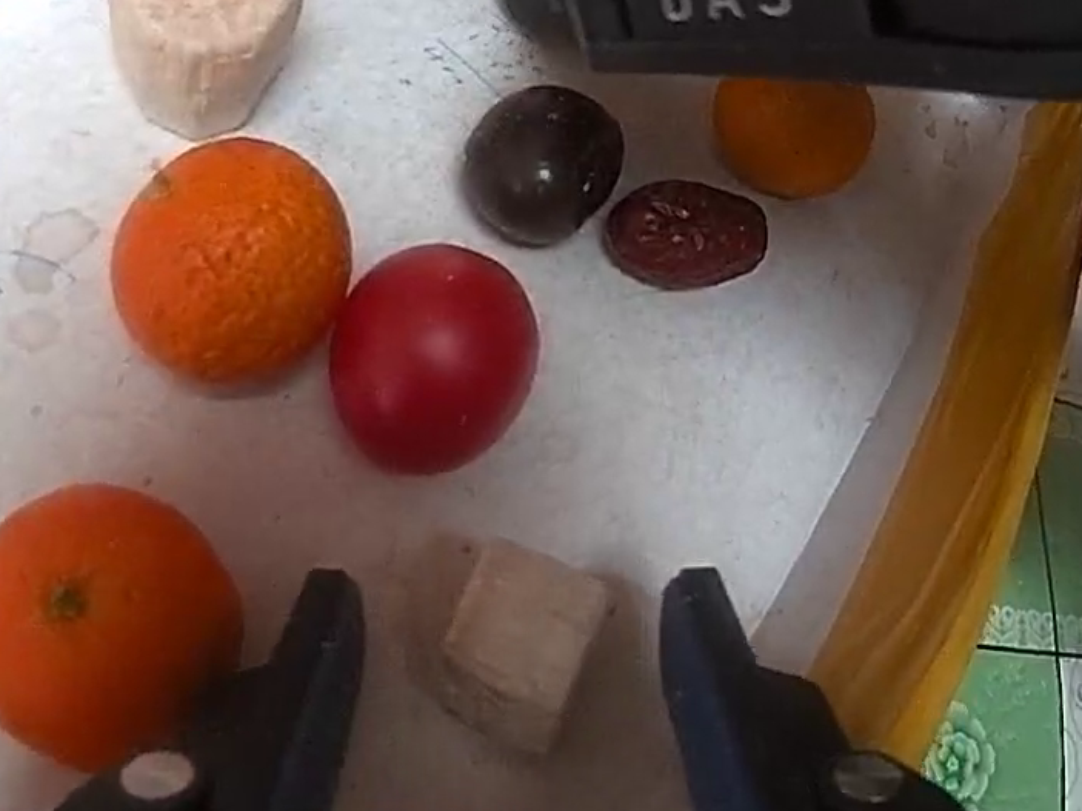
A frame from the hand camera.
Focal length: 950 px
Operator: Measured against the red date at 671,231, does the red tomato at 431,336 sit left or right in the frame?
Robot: left
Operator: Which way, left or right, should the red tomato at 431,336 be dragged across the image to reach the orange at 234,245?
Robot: left
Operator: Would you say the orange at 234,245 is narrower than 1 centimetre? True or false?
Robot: false
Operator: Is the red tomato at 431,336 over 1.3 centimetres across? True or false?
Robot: true
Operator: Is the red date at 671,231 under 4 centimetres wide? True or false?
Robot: true
